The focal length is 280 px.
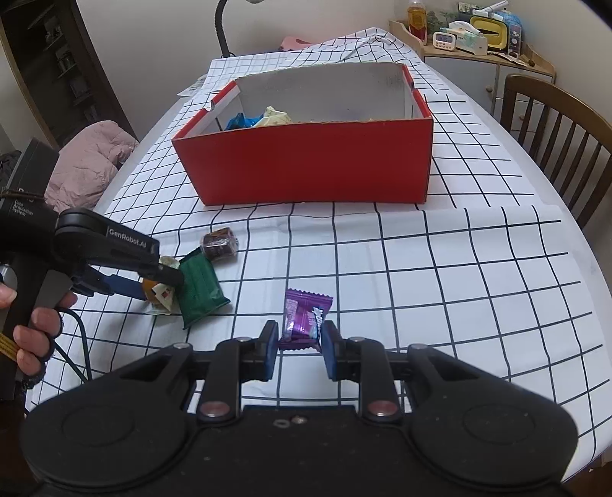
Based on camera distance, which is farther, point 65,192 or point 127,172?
point 65,192

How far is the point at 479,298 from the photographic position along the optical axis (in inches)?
8.62

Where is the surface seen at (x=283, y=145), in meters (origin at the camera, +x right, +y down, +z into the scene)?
(-0.018, -0.113, 0.264)

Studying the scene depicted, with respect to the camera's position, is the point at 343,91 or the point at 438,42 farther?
the point at 438,42

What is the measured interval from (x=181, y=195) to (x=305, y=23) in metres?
0.948

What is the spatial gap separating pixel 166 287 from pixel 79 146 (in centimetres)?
107.1

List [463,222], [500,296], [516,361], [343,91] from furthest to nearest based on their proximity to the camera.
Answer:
[343,91], [463,222], [500,296], [516,361]

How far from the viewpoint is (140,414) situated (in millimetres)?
49

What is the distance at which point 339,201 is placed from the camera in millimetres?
321

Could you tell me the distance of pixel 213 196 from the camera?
348 millimetres

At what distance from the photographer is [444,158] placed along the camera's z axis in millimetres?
343

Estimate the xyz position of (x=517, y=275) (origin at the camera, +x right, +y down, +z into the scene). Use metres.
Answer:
(0.213, 0.015, 0.221)

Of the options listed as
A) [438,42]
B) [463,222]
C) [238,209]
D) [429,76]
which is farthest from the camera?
[438,42]

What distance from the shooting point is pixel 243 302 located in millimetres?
264

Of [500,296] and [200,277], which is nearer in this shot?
[500,296]

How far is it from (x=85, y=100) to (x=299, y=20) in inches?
111.15

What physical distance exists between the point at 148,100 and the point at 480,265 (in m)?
1.410

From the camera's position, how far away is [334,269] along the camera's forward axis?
26.8 cm

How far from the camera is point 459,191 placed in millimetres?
301

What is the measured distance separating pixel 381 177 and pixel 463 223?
9.8 centimetres

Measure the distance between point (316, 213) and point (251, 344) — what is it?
235 mm

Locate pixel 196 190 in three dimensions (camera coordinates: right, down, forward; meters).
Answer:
(-0.135, -0.090, 0.344)

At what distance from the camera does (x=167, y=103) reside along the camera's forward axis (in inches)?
41.89
